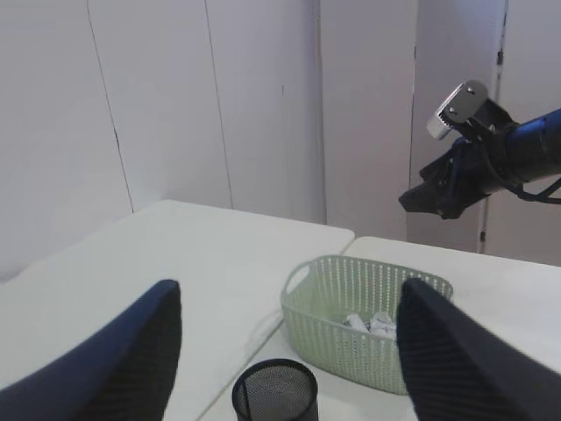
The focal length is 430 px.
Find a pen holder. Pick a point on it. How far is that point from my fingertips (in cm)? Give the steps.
Where the fingertips would meet: at (289, 309), depth: about 12.0 cm
Pen holder: at (274, 395), depth: about 46.3 cm
Ahead = object depth - fingertip depth = 46.3 - 12.0 = 34.3 cm
Right of the fingertips: about -1.0 cm
Down from the fingertips: about 18.0 cm
Straight-line distance = sqrt(ahead^2 + right^2 + down^2) = sqrt(34.3^2 + (-1.0)^2 + 18.0^2) = 38.7 cm
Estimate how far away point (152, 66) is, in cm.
113.7
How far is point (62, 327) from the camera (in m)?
0.719
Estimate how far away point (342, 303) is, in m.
0.677
